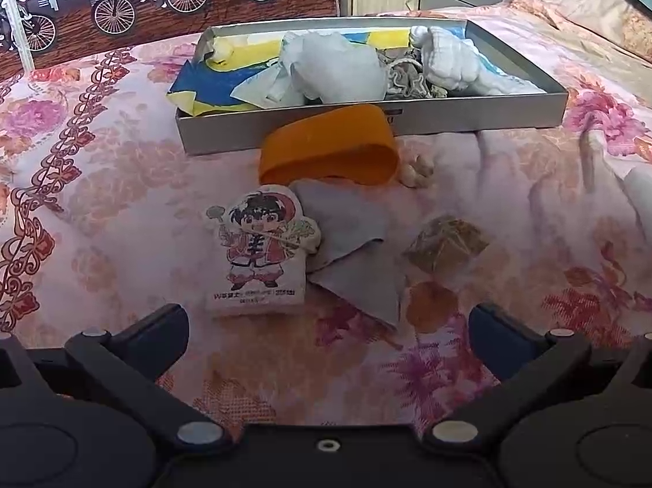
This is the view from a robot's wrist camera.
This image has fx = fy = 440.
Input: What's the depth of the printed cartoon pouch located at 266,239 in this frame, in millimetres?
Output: Approx. 254mm
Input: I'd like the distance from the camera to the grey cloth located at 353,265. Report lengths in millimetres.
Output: Approx. 243mm
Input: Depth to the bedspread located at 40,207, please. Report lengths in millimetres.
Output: Approx. 268mm
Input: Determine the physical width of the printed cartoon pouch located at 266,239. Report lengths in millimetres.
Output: Approx. 58mm
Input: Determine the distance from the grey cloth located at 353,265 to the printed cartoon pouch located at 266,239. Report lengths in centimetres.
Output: Approx. 5.4cm
